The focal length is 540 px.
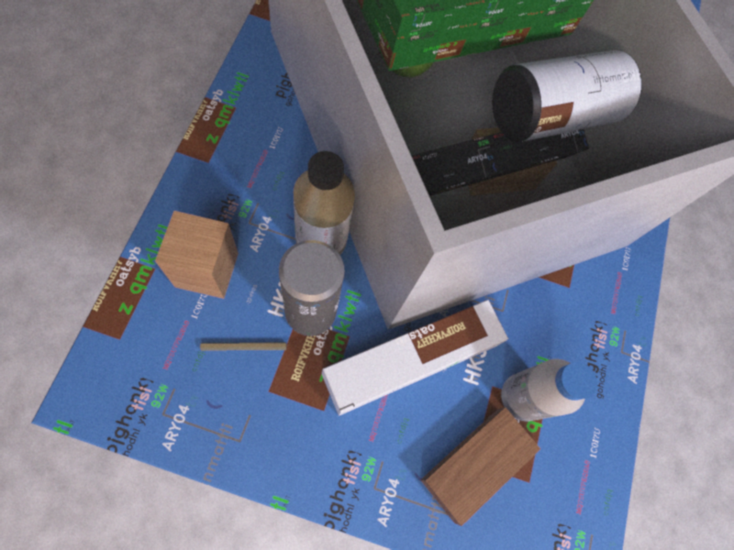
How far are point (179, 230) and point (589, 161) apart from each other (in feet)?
1.495

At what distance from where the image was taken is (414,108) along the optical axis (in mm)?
655

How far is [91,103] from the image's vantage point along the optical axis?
1.563 metres

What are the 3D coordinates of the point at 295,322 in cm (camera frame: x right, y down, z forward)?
(-6.7, 4.5, 51.1)

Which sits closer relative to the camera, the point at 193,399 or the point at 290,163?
the point at 193,399

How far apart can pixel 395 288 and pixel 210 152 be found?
282 mm

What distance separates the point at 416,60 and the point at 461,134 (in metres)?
0.162

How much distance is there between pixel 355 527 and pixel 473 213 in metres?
0.351

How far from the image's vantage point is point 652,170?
0.399 m

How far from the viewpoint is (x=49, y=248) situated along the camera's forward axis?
4.635ft

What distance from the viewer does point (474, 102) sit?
668 millimetres

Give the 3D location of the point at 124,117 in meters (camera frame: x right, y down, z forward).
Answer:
(-0.697, -0.452, 1.559)

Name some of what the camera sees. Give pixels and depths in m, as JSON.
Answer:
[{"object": "block", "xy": [198, 254], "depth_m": 0.490}, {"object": "can", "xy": [565, 94], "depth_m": 0.460}, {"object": "bottle", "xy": [324, 202], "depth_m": 0.467}]

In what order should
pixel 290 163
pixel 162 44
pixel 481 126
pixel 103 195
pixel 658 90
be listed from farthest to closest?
pixel 162 44 → pixel 103 195 → pixel 481 126 → pixel 290 163 → pixel 658 90

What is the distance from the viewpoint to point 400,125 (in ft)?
2.118

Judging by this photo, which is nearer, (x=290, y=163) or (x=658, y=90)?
(x=658, y=90)

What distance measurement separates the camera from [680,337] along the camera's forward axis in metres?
1.518

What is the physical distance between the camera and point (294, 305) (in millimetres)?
458
